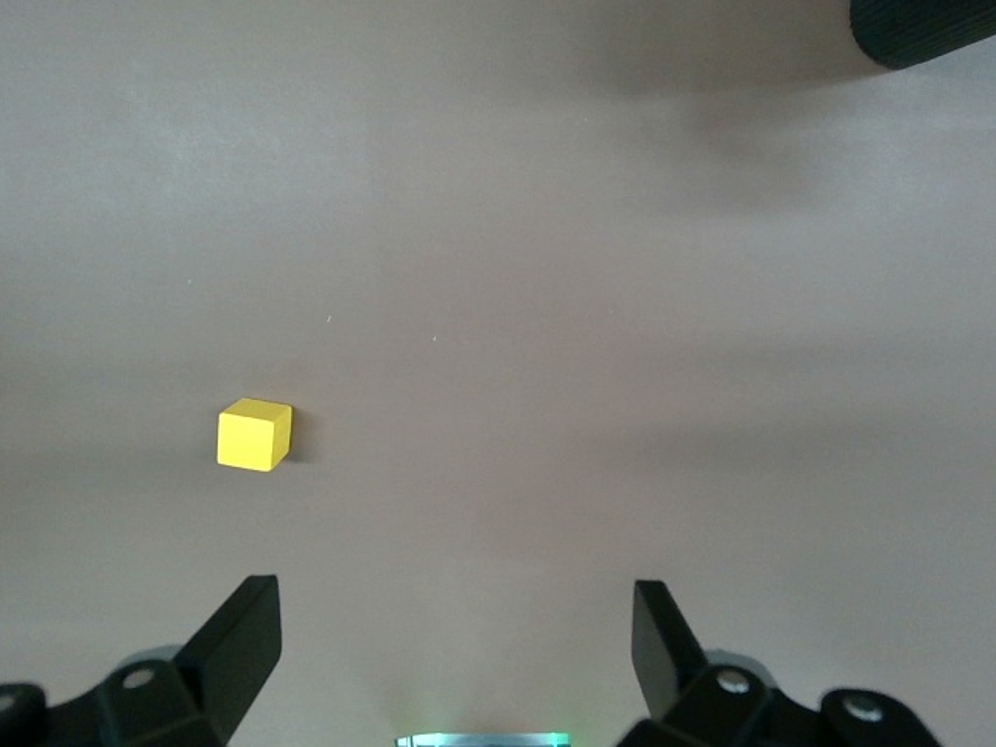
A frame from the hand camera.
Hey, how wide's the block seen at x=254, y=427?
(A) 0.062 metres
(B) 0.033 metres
A
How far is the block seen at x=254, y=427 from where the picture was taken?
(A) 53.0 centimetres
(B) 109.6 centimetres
A
